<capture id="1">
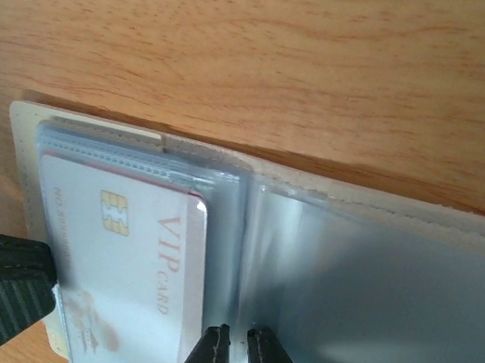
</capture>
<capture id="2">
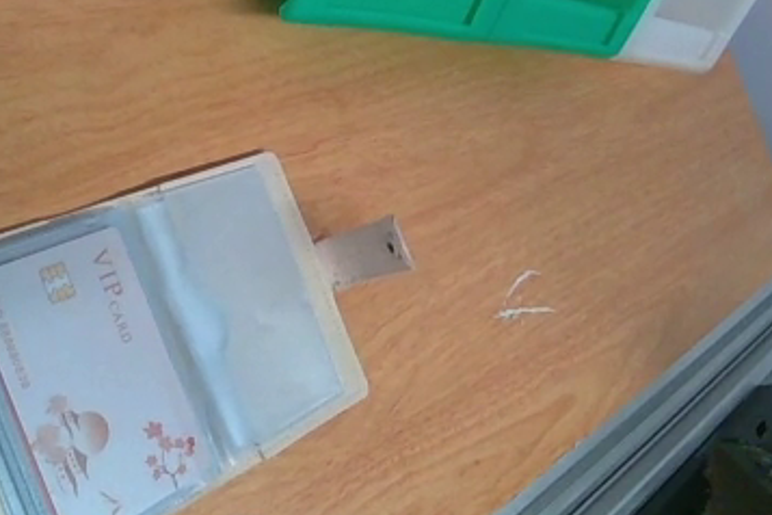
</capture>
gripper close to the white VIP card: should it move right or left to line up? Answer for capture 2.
Left.
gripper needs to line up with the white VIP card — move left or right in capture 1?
Left.
